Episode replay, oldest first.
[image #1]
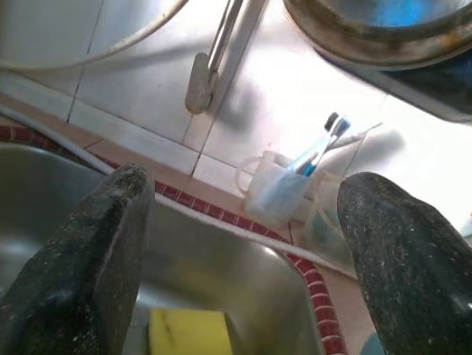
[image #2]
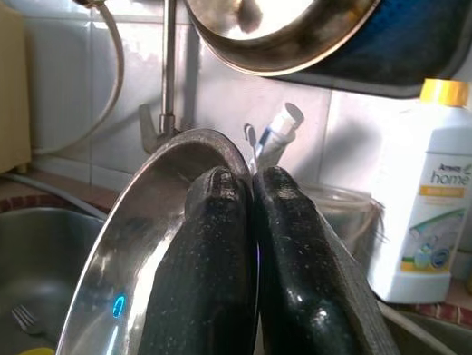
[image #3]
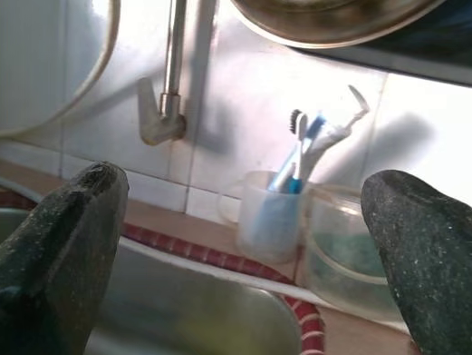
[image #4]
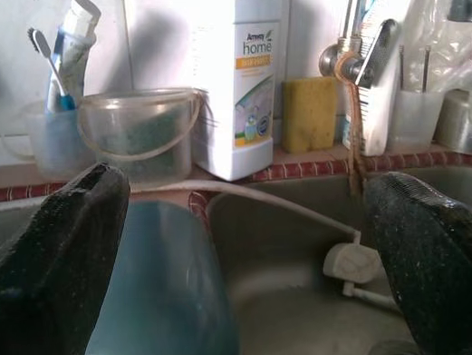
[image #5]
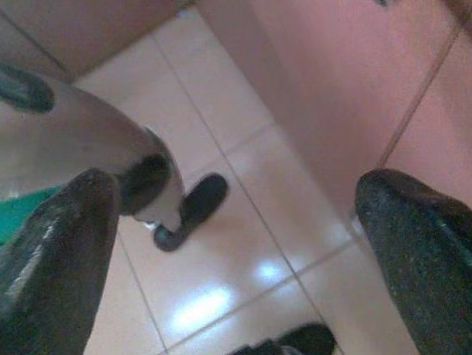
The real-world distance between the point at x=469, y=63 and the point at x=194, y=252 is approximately six hundred sixty-one millimetres.
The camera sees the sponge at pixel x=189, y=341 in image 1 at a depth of four hundred twenty-one millimetres.
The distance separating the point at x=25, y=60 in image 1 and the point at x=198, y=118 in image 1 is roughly two hundred forty-seven millimetres.
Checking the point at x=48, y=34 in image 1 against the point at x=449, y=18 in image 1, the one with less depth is the point at x=449, y=18 in image 1.
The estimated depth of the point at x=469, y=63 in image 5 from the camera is one hundred eighty millimetres.
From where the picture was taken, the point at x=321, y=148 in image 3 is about three hundred twenty-six millimetres away.
